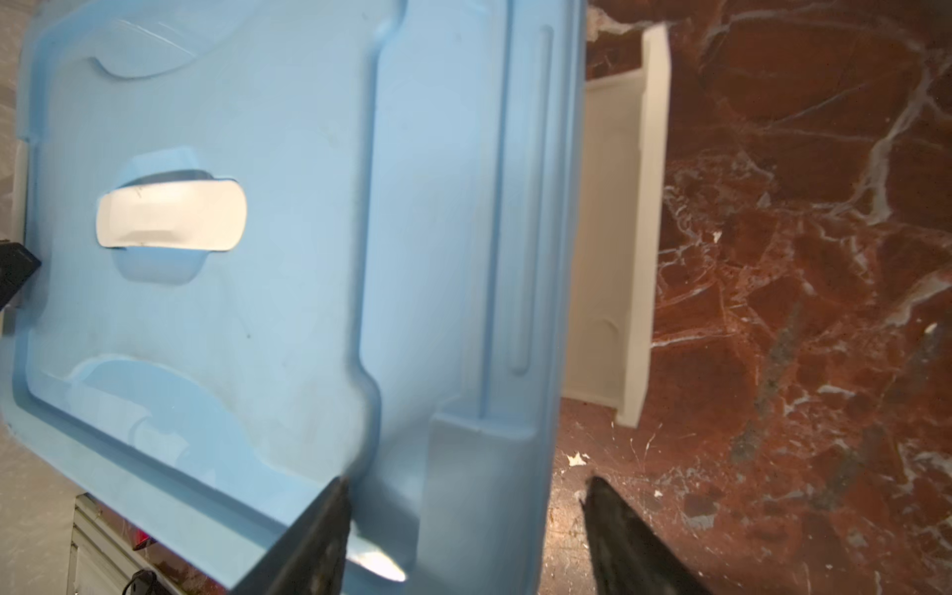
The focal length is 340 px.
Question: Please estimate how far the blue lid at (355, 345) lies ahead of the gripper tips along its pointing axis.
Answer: ~0.018 metres

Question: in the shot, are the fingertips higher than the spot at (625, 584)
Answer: yes

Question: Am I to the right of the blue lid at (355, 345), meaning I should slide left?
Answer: yes

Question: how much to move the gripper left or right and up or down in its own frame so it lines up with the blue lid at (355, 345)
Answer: left 0.030 metres, up 0.034 metres

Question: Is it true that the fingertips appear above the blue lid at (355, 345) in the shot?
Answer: no

